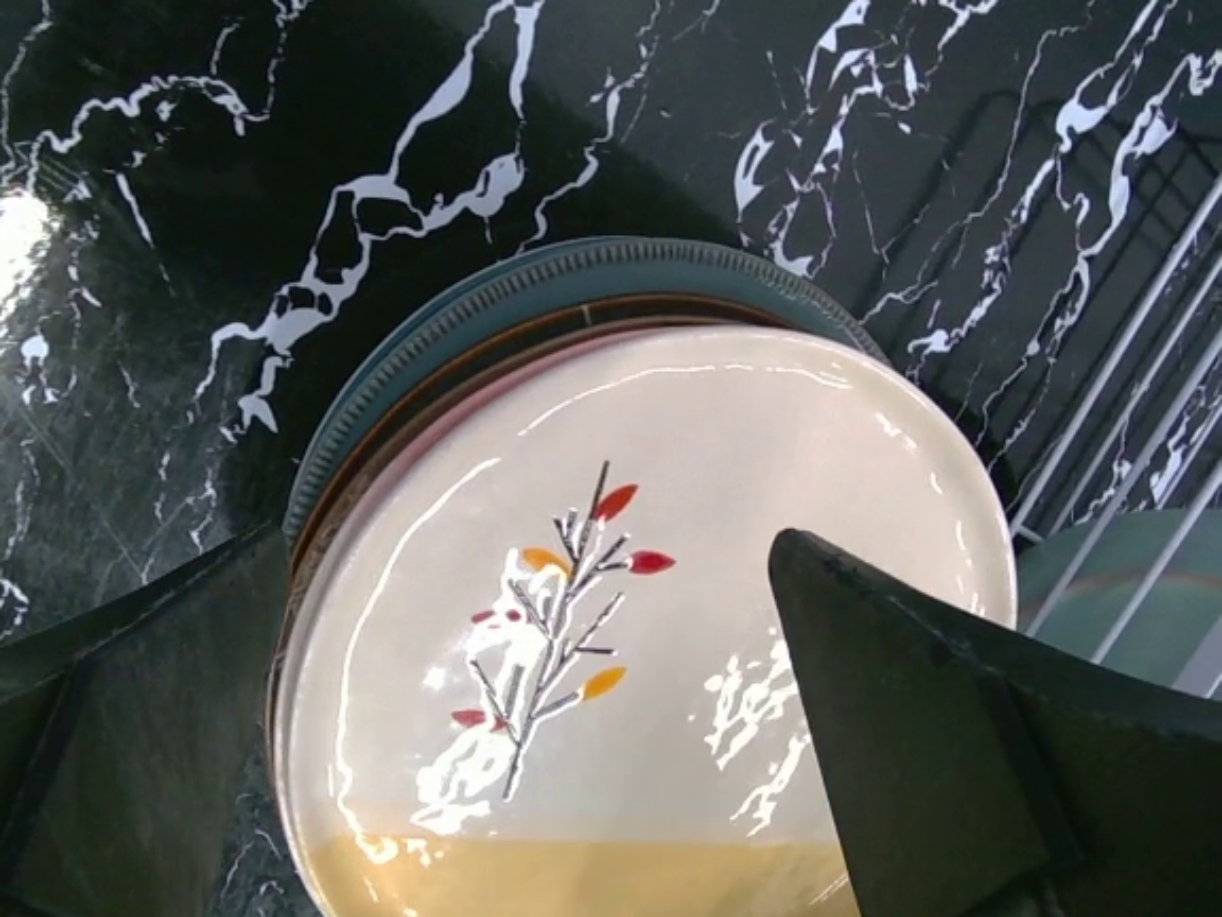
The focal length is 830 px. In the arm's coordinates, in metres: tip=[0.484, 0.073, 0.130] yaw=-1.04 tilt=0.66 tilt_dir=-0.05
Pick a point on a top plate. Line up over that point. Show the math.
Top plate: at (539, 714)
Spot straight below the gripper: (463, 465)
Offset right in the picture ≈ 0.017 m
Offset up in the picture ≈ -0.069 m
Picture right, in the arm's axes = (cos(yaw), sin(yaw)) = (cos(-1.04), sin(-1.04)) = (0.506, -0.862)
Picture up, in the arm's axes = (-sin(yaw), cos(yaw)) = (0.862, 0.506)
Move = offset right * picture right + offset up * picture up = 0.017 * (0.506, -0.862) + (-0.069) * (0.862, 0.506) = (-0.051, -0.050) m
Goal = tip + move = (0.484, 0.073) + (-0.051, -0.050) = (0.433, 0.023) m
Length of the move = sqrt((-0.051)^2 + (-0.050)^2) = 0.071 m
Lined up already (within 0.02 m)? 0.071 >= 0.02, so no
